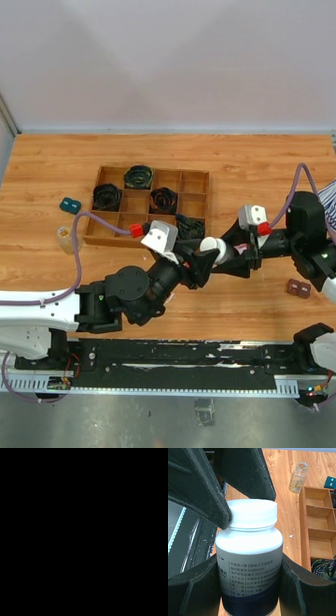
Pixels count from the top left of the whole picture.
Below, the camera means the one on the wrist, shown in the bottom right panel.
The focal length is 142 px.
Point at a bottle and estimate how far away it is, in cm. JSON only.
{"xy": [249, 568], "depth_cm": 8.8}
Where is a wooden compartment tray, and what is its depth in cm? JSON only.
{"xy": [305, 526], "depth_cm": 39.4}
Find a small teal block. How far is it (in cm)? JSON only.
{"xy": [330, 482], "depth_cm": 52.5}
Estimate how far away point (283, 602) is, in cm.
10.0
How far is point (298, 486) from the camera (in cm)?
50.2
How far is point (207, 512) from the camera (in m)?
0.082
